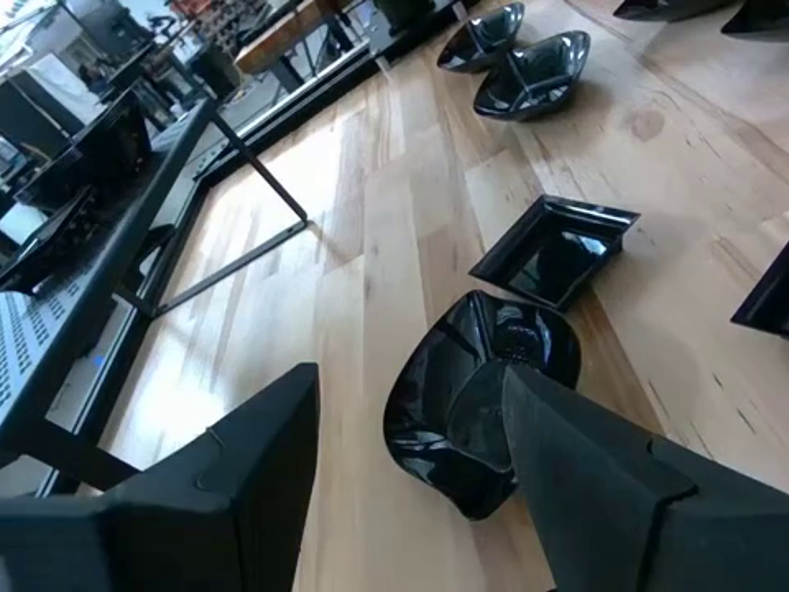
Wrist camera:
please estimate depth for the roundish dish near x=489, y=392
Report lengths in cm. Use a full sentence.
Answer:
From the viewpoint of this photo, the roundish dish near x=489, y=392 is 23.4 centimeters away.
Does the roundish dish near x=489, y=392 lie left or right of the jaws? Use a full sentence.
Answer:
Relative to my fingers, the roundish dish near x=489, y=392 is on my right.
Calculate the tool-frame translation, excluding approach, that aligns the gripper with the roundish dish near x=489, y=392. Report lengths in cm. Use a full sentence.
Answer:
In the end effector's frame, pointing the fingers straight at the roundish dish near x=489, y=392 calls for a shift of 4.0 centimeters right and 6.2 centimeters down.
